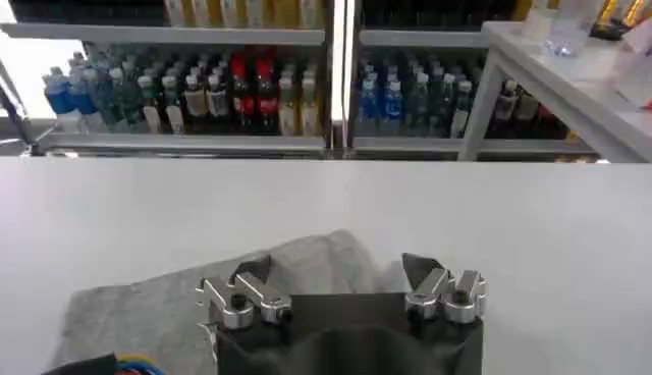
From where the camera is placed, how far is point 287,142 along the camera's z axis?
1.087 metres

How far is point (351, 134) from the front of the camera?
105.0 centimetres

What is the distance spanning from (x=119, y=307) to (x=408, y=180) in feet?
0.752

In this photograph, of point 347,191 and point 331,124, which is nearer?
point 347,191

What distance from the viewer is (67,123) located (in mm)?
1068

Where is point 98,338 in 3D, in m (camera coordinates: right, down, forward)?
(-0.126, 0.079, 0.181)

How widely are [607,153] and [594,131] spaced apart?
38mm

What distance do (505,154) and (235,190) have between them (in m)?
1.041

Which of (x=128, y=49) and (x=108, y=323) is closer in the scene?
(x=108, y=323)

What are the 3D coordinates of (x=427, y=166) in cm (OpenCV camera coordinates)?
(9.0, -2.5, 31.2)

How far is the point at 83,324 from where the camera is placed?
0.187m

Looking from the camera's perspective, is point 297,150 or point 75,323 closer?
point 75,323

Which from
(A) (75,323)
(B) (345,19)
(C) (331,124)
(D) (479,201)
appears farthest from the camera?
(C) (331,124)

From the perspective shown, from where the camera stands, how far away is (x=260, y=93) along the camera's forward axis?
102.4cm

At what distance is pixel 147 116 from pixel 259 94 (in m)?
0.373

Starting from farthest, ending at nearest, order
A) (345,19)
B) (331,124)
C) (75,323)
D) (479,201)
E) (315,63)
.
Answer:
(315,63) → (331,124) → (345,19) → (479,201) → (75,323)

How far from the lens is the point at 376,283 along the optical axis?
0.692 feet

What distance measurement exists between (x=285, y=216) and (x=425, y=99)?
890 millimetres

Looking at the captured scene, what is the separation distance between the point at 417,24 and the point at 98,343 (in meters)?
0.996

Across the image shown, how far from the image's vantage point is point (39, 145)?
3.485ft

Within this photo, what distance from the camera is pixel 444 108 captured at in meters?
1.057

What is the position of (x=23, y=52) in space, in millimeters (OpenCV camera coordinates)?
(-1468, -675, 1603)

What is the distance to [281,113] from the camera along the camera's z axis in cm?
105.6
